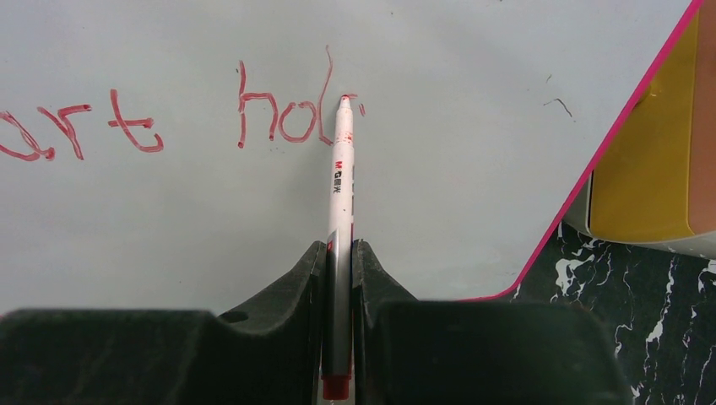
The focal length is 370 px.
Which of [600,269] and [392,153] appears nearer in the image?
[392,153]

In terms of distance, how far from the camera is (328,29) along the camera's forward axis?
153 mm

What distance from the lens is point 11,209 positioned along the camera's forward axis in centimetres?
19.5

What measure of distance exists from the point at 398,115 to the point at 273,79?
6.3 cm

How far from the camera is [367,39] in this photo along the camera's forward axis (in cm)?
15.8

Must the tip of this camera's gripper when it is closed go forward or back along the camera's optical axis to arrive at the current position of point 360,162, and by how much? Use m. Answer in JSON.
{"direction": "forward", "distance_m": 0.056}

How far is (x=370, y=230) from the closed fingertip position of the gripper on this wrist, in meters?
0.100

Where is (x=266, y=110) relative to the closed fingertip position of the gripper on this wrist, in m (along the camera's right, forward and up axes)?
(-0.036, 0.026, 0.064)

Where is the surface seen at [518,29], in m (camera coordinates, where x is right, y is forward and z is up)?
(0.072, 0.164, 0.080)

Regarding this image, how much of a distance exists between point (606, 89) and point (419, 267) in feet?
0.554

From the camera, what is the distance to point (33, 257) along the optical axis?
0.222m

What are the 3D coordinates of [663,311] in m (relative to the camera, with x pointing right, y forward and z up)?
(0.343, 0.408, -0.119)

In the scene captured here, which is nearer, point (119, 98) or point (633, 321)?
point (119, 98)

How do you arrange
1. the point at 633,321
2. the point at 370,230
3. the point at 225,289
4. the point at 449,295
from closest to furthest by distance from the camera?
the point at 370,230
the point at 225,289
the point at 449,295
the point at 633,321

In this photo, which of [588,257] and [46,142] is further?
[588,257]

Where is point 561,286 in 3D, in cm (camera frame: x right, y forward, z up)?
(22.1, 39.6, -8.7)

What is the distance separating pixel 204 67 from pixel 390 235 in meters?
0.155

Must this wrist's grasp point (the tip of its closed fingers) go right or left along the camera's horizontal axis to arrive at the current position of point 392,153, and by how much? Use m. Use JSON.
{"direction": "right", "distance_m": 0.026}

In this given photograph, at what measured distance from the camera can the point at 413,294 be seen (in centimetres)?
32.0

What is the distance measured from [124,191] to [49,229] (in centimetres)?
5.6

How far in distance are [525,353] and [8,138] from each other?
0.227 m

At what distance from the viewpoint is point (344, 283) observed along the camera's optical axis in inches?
4.99

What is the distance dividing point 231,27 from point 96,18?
0.162 feet

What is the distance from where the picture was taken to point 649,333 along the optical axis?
15.88 inches

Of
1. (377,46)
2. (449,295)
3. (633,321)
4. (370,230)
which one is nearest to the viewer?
(377,46)

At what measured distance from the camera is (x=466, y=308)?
34mm

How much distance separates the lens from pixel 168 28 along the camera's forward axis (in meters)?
0.144
